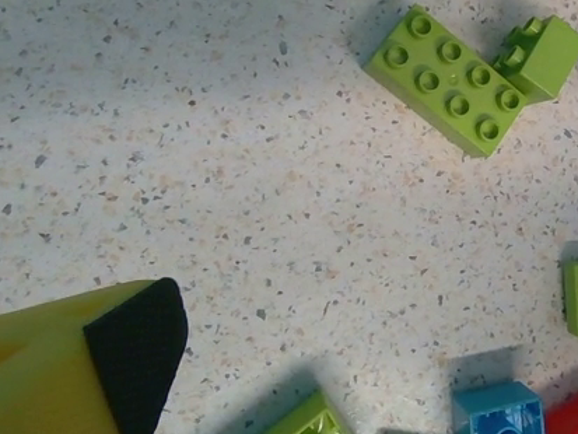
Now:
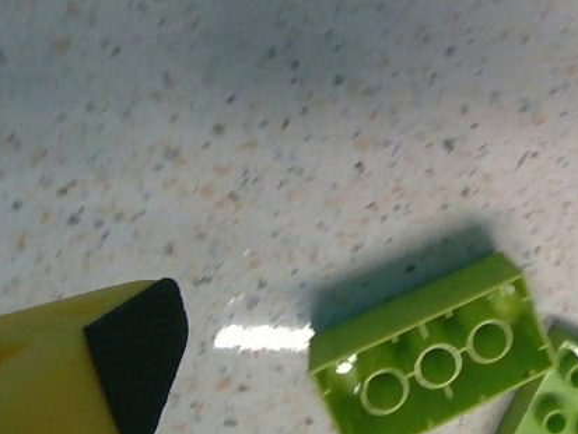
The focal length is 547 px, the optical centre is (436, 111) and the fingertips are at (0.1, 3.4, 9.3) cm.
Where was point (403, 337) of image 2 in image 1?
out of view
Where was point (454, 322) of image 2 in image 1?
out of view
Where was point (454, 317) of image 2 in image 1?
out of view
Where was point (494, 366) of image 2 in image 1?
out of view
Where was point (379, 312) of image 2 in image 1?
out of view
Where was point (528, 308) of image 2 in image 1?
out of view
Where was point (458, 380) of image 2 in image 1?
out of view
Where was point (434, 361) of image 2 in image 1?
out of view
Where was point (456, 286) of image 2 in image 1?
[281, 431]
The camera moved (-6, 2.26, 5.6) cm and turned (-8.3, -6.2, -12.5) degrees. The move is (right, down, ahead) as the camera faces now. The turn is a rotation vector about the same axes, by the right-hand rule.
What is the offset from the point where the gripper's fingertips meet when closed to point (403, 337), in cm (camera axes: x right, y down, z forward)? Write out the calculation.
Match in image 1: out of view, so can't triangulate
Depth by eye ≈ 15.6 cm
Right of the camera = (x - centre x) × depth / focal length = (403 - 436) × 15.6 / 547 = -0.9 cm
Down from the camera = (y - centre y) × depth / focal length = (337 - 111) × 15.6 / 547 = 6.4 cm
Offset = (right, down, depth) - fingertips = (-0.9, 6.4, 15.6) - (0.1, 3.4, 9.3) = (-1.0, 3.0, 6.3) cm
Between the fingers? no
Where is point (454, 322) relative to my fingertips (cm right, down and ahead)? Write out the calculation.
Match in image 1: out of view, so can't triangulate
Depth by eye ≈ 15.8 cm
Right of the camera = (x - centre x) × depth / focal length = (454 - 436) × 15.8 / 547 = 0.5 cm
Down from the camera = (y - centre y) × depth / focal length = (322 - 111) × 15.8 / 547 = 6.1 cm
Offset = (right, down, depth) - fingertips = (0.5, 6.1, 15.8) - (0.1, 3.4, 9.3) = (0.4, 2.7, 6.5) cm
Between the fingers? no
